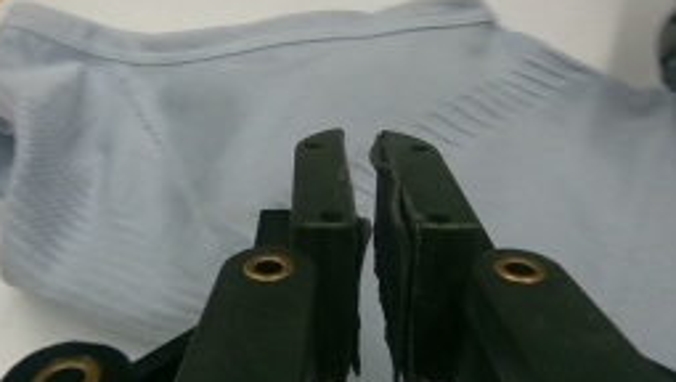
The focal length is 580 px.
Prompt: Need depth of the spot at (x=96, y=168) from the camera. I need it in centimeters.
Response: About 19.5 cm

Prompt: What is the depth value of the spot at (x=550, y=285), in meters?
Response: About 0.072 m

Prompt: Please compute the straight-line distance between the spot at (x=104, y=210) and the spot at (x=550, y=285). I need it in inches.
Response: About 6.0 in

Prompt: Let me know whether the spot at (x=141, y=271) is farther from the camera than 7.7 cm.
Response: Yes

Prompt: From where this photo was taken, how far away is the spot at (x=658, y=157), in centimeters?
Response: About 18.6 cm

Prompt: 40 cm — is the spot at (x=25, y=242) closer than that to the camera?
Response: Yes

